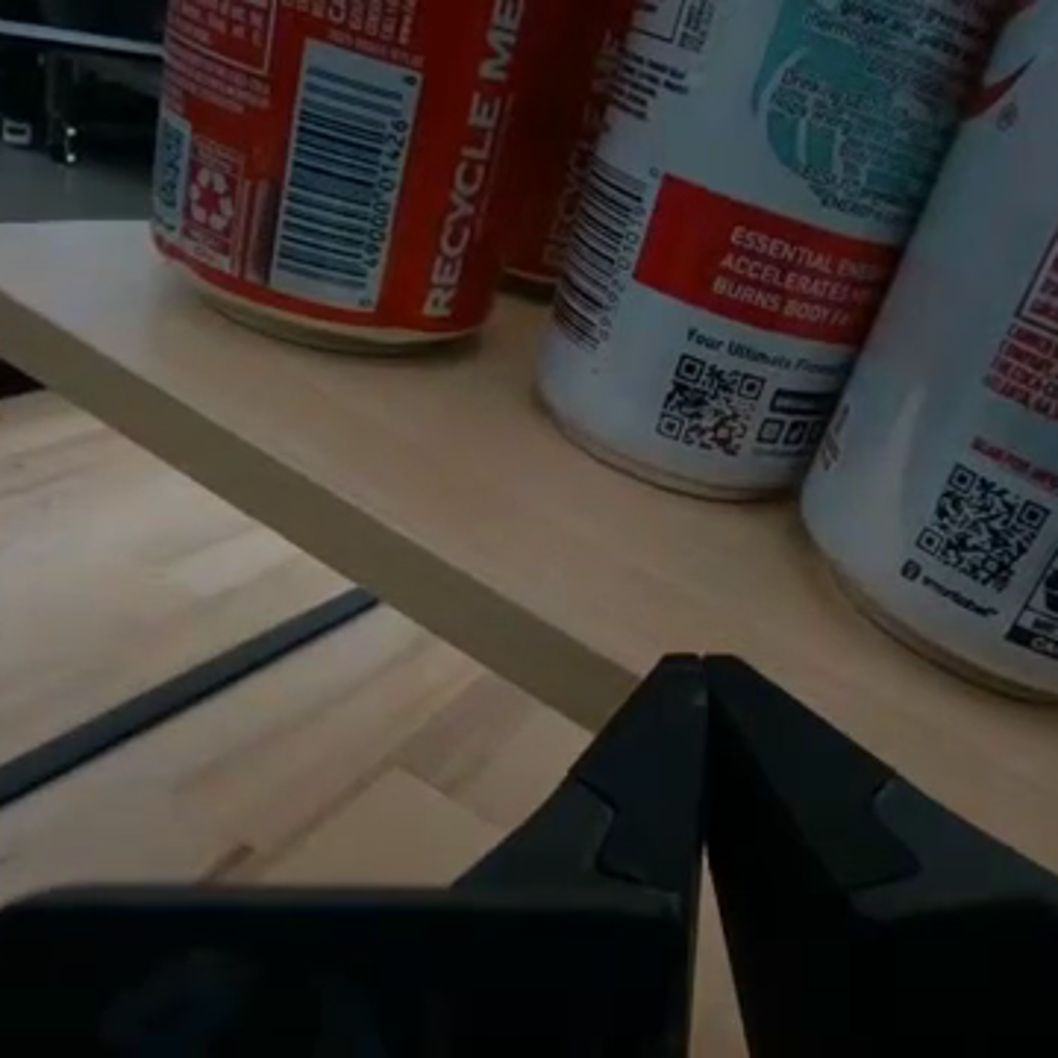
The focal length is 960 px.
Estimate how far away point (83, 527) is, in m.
0.341
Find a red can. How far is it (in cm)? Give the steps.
Pixel: (336, 98)
Opposite edges: (159, 149), (499, 176)
Apparent span = sqrt((499 - 159)**2 + (176 - 149)**2) = 341 px
Physical span ~ 5.6 cm
Distance from the camera = focal length * physical span / apparent span = 960 * 5.6 / 341 = 15.8 cm
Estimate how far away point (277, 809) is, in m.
0.261
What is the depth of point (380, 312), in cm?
16.4
